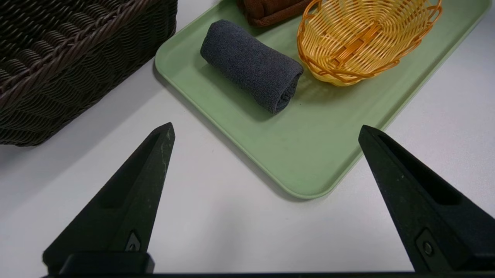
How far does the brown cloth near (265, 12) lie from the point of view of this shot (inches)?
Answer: about 12 inches
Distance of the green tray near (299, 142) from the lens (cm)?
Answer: about 27 centimetres
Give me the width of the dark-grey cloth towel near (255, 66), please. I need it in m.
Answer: about 0.05 metres
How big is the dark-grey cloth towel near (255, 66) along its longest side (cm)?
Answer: about 12 centimetres
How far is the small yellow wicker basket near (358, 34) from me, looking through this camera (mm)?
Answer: about 302 millimetres
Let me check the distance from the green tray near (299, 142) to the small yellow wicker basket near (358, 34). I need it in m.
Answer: about 0.16 metres
